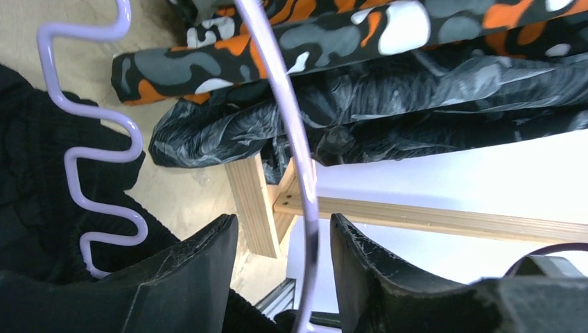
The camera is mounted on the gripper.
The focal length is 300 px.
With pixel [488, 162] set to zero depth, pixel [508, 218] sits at -13.9 cm.
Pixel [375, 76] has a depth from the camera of 22.9 cm.
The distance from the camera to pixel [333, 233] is 12.4 cm.
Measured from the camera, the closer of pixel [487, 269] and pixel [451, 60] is pixel [451, 60].
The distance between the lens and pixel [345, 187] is 71.9 cm.
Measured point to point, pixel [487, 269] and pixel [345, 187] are 35.1 cm apart.
